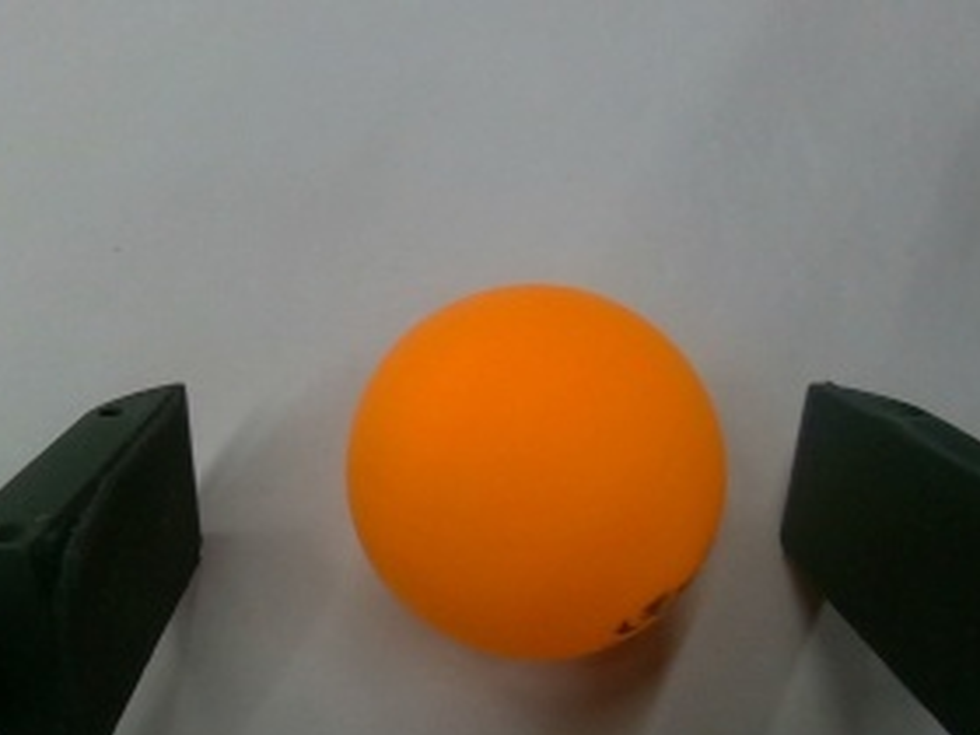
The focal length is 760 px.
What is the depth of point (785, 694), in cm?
9.1
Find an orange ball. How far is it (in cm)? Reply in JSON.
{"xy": [540, 470], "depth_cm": 6.6}
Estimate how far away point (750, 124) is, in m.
0.134
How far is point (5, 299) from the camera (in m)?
0.119
